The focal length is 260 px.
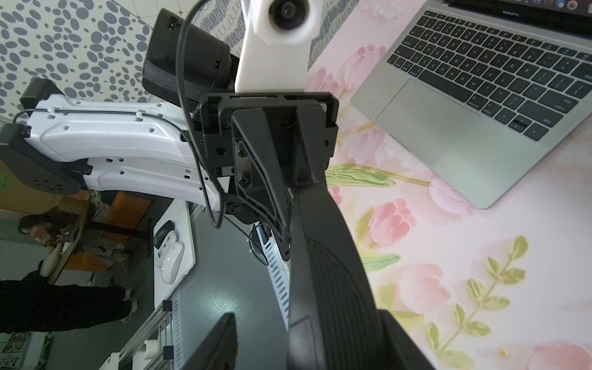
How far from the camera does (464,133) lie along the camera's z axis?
346 millimetres

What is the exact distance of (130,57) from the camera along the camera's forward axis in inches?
22.14

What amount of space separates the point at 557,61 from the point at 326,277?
405 mm

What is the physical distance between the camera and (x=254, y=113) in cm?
16.4

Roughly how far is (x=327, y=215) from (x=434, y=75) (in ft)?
1.318

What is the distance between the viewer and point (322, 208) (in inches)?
4.21

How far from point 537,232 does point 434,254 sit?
10.8 cm

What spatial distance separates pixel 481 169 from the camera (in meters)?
0.320

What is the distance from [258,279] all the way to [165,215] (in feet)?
1.904

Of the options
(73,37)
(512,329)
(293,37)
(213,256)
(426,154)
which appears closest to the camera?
(293,37)

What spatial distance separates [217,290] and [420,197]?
1.687ft

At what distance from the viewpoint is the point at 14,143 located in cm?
27.9

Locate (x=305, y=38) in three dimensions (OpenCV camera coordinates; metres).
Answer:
(0.006, -0.077, 0.143)

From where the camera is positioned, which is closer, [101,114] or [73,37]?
[101,114]

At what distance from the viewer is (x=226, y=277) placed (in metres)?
0.639

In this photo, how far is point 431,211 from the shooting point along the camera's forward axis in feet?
1.172

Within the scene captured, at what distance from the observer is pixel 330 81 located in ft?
1.926

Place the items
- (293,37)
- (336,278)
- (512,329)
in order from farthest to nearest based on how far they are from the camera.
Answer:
(512,329)
(293,37)
(336,278)

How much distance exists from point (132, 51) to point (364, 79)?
1.622 feet

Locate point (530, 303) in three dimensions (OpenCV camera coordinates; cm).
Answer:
(24.3, 11.4, 26.4)

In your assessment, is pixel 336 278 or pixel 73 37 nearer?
pixel 336 278

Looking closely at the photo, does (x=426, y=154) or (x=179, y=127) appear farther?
(x=426, y=154)

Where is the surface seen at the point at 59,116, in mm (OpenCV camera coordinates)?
(-266, -72, 297)
